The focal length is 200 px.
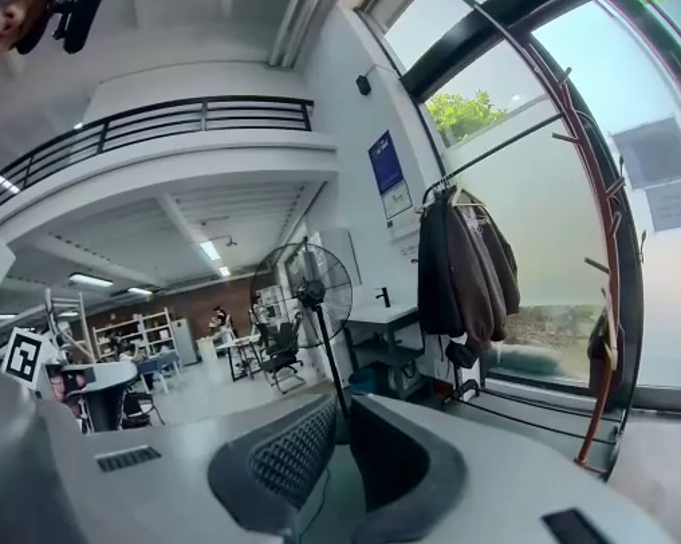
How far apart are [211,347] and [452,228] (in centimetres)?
671.9

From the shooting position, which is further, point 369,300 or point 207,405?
point 207,405

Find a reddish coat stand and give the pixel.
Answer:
[611, 255]

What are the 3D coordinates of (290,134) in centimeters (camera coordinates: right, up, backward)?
(-54.3, 150.0, -198.6)

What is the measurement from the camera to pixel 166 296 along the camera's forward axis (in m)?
4.900

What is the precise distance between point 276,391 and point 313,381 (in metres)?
0.577

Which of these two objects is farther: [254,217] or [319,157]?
[254,217]

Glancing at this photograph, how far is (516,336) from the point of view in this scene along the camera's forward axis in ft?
3.863

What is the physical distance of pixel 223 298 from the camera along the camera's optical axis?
5.442 meters

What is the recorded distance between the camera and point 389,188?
1.578 meters

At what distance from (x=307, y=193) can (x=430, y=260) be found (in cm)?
254.9

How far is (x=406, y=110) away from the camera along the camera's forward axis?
4.518 feet

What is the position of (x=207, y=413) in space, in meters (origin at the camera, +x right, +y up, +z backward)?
(-1.985, -2.017, -2.234)

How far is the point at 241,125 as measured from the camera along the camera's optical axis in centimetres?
207.9

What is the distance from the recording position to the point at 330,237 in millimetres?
2213

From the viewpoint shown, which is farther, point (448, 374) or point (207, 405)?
point (207, 405)

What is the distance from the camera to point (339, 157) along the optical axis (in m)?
2.165

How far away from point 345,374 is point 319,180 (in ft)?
7.357
